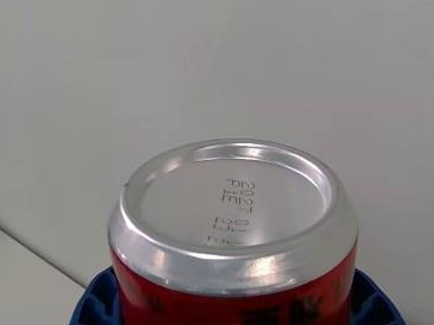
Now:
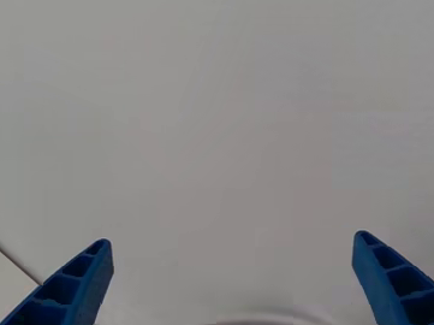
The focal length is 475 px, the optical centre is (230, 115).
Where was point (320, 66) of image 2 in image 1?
[284, 66]
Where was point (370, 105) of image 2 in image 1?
[322, 94]
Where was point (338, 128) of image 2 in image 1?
[300, 112]
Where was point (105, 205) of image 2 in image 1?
[114, 187]
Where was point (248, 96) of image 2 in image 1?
[231, 91]
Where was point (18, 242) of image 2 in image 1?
[32, 228]
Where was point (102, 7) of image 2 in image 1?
[108, 23]
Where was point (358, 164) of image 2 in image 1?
[317, 138]
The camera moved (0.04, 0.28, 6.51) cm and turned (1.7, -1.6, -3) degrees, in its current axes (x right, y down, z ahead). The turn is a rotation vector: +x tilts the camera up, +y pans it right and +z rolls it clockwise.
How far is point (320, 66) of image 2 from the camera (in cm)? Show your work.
Match in image 1: (284, 66)
Lens distortion: small
Without the rotation = (284, 66) rotated by (-1.7, 1.6, 3) degrees = (299, 83)
Disparity in x = 299 - 320 = -21 px
Pixels from centre = 299 - 230 = 69 px
Depth = (focal length * move right - pixels from centre * move ahead) / disparity = (475 * 0.04 - 69 * 6.51) / (-21) = (19 - 449.19) / (-21) = -430.19 / (-21) = 20.5 cm
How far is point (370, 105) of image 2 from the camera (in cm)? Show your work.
Match in image 1: (322, 94)
Lens distortion: small
Without the rotation = (322, 94) rotated by (-1.7, 1.6, 3) degrees = (336, 113)
Disparity in x = 336 - 370 = -34 px
Pixels from centre = 336 - 230 = 106 px
Depth = (focal length * move right - pixels from centre * move ahead) / disparity = (475 * 0.04 - 106 * 6.51) / (-34) = (19 - 690.06) / (-34) = -671.06 / (-34) = 19.7 cm
